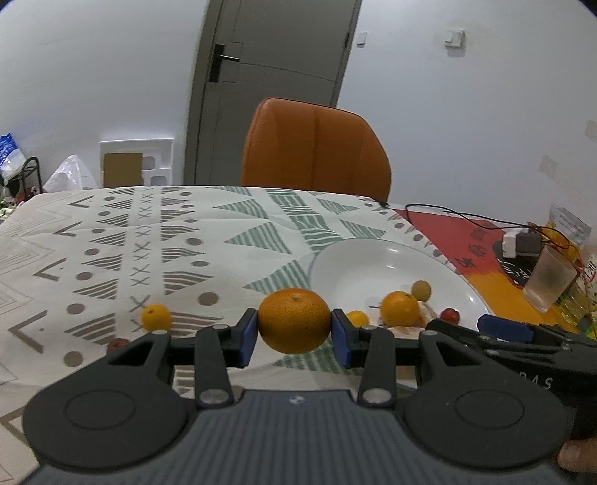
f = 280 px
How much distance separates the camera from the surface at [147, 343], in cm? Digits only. 8.4
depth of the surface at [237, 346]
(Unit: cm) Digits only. 9.9
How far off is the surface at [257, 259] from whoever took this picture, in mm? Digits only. 310
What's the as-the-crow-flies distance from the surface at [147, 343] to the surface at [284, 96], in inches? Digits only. 67.3
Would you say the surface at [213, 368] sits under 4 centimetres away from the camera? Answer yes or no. No
